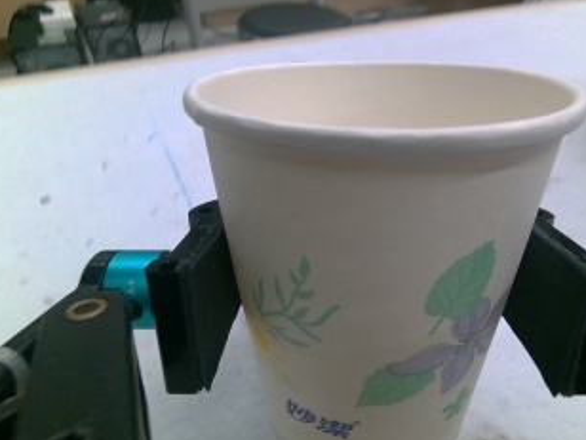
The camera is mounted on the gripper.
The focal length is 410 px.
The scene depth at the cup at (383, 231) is 5.8 centimetres.
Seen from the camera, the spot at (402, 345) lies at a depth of 7.0 centimetres.
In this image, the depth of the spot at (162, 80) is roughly 31.2 centimetres.
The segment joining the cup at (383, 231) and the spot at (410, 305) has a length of 1.5 centimetres.
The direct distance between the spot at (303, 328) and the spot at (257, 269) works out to 1.3 centimetres.
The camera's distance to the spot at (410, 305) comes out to 6.5 centimetres.
